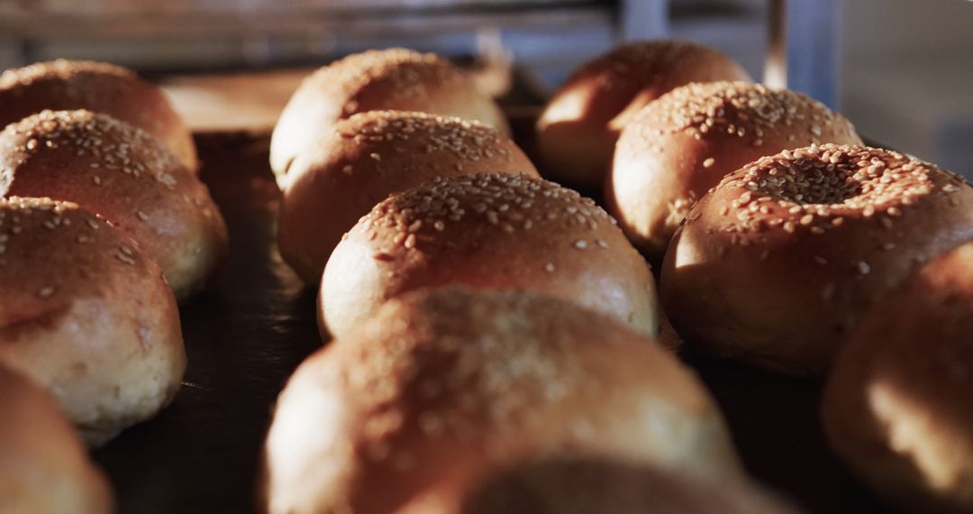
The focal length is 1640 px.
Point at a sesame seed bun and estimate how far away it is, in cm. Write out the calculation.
Position in the image: (488, 249)
Edges: (333, 252), (641, 255)
Size in the image = sqrt((641 - 333)^2 + (255 - 252)^2) = 308 px
Real size ≈ 9.3 cm
Depth = focal length * real size / size in the image = 1640 * 9.3 / 308 = 49.5 cm
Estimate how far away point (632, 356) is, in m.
0.397
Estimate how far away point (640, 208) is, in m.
0.610
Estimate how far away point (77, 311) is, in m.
0.465
